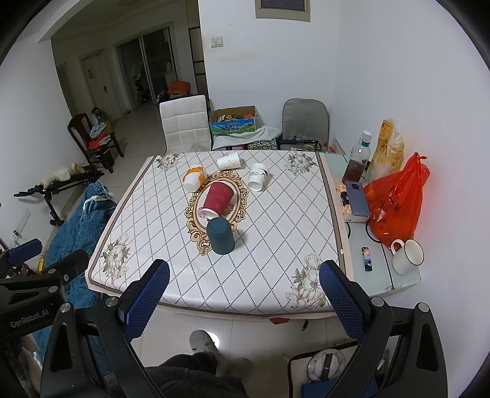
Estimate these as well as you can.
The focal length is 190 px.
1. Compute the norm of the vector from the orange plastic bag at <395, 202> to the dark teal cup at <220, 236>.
0.546m
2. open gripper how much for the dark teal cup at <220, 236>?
0.068m
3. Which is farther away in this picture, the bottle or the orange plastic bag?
the bottle
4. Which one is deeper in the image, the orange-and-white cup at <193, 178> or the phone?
the orange-and-white cup
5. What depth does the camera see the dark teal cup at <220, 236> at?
0.484m
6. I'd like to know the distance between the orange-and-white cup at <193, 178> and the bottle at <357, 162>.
0.641m
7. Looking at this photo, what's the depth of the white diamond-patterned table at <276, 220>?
0.620m
